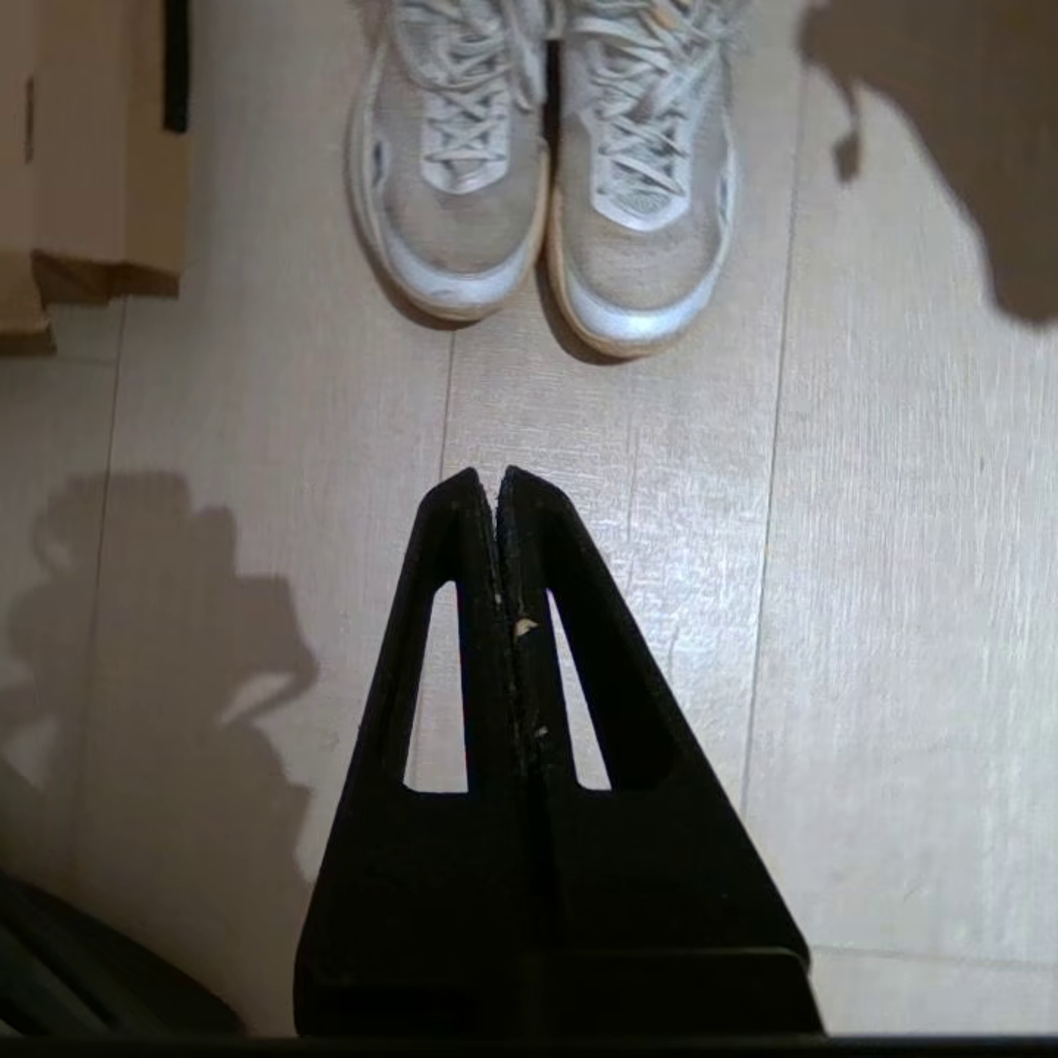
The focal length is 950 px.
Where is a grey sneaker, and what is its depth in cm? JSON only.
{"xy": [445, 149], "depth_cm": 53.3}
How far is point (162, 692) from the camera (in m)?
0.59
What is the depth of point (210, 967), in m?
0.58
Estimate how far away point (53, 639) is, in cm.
58.7
